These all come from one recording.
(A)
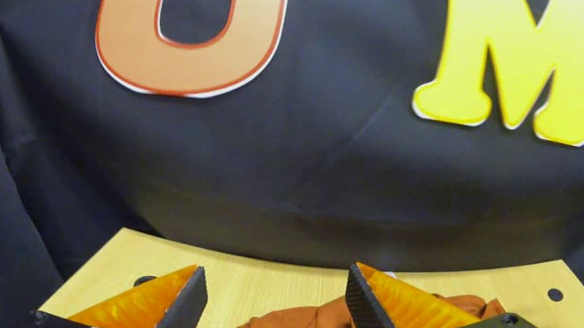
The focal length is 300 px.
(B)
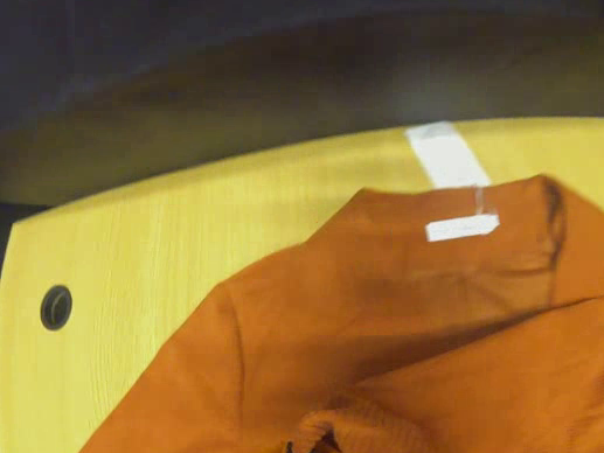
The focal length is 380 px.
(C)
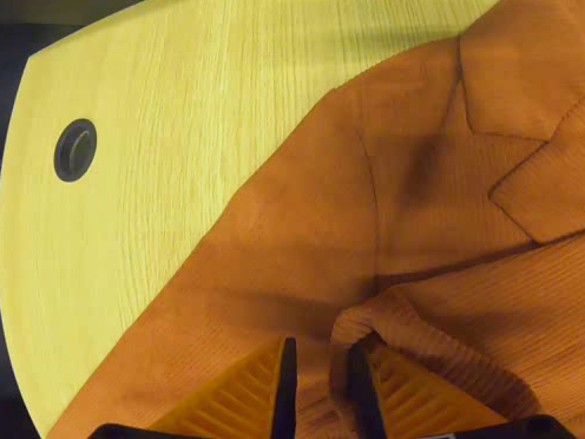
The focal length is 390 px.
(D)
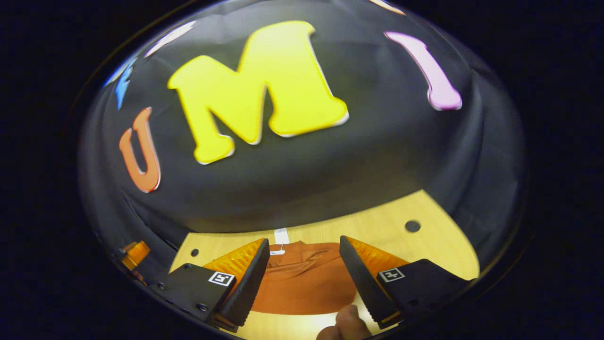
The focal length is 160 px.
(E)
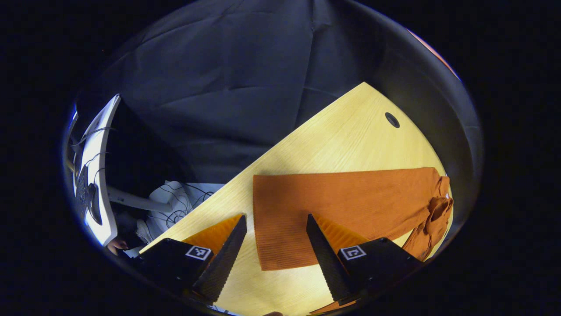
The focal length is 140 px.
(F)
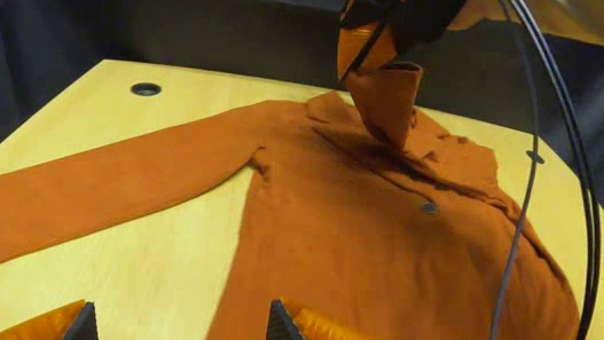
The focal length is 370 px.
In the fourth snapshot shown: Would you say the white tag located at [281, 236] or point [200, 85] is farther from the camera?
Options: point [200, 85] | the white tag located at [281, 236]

the white tag located at [281, 236]

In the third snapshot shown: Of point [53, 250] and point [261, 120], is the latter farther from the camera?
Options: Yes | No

No

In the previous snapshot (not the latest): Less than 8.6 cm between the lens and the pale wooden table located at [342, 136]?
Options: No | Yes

No

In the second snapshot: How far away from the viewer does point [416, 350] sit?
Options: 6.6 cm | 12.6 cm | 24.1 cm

24.1 cm

